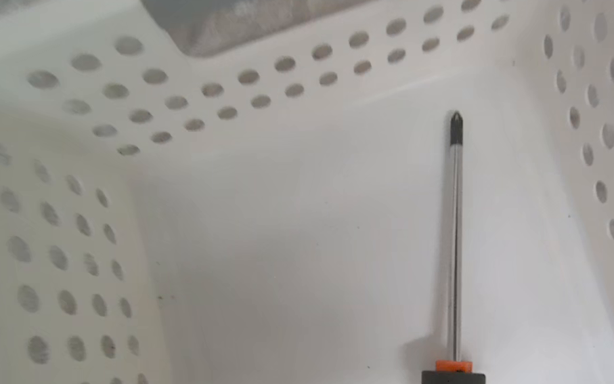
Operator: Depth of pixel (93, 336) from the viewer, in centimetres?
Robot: 16.7
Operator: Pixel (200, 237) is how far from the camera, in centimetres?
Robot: 21.2
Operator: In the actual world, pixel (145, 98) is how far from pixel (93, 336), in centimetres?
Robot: 8.1
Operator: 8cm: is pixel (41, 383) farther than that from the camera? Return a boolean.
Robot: True
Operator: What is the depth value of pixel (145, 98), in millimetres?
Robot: 181
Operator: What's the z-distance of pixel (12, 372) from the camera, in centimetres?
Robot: 13.5
